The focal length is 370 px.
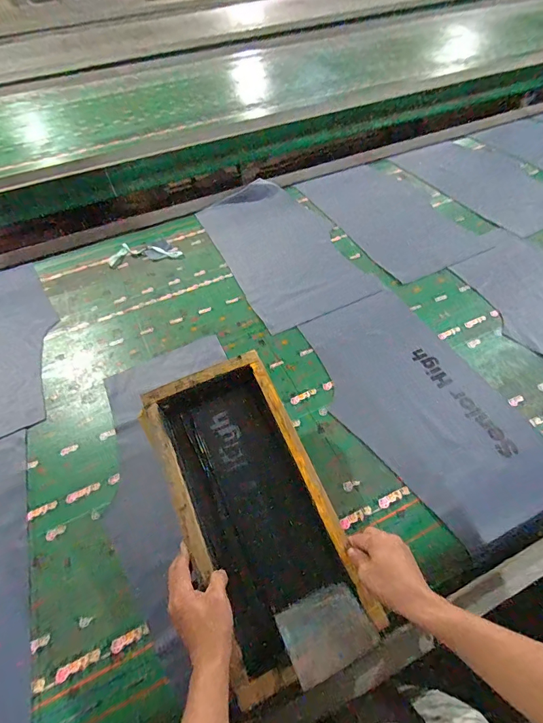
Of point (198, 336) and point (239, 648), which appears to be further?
point (198, 336)

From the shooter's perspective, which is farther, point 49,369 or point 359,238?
point 359,238

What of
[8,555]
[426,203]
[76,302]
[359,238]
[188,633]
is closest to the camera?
[188,633]

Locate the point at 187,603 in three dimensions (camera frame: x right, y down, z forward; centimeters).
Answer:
(-10.4, 29.8, 44.4)

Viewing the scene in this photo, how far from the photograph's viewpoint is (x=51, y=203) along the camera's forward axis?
1.721m

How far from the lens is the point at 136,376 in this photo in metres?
0.832

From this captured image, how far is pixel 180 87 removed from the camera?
2.300m

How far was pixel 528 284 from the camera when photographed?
0.964 meters

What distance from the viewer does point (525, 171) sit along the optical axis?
4.547ft

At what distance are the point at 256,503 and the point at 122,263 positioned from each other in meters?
0.861

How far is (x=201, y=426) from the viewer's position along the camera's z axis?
62.6 centimetres

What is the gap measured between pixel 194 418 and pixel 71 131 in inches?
79.69

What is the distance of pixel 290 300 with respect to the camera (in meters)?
0.988

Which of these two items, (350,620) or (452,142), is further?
(452,142)

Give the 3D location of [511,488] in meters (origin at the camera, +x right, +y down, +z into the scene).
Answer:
(0.423, 0.225, 0.647)

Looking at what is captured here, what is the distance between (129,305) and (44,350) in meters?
0.237

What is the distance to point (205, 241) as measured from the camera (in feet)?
3.840

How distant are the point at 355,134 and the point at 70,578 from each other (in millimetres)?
2107

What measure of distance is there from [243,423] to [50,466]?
0.401 meters

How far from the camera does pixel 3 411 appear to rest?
80.9 centimetres

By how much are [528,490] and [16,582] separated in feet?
2.995

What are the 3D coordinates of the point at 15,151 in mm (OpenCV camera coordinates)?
(-1213, -989, 1743)

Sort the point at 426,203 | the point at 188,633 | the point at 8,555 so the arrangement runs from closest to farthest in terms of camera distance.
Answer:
the point at 188,633, the point at 8,555, the point at 426,203
